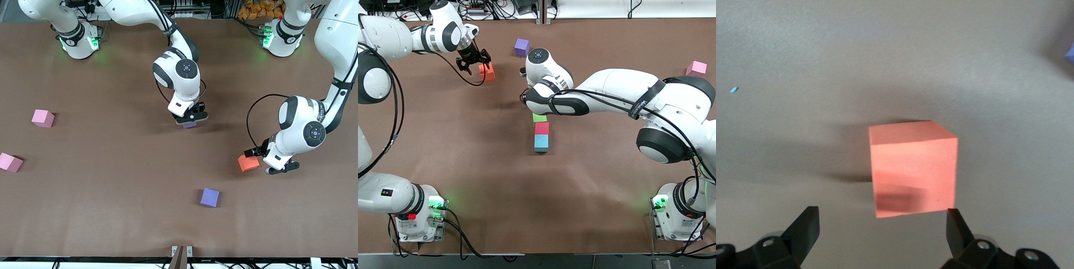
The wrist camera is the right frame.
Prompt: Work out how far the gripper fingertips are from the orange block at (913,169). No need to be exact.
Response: 5 centimetres

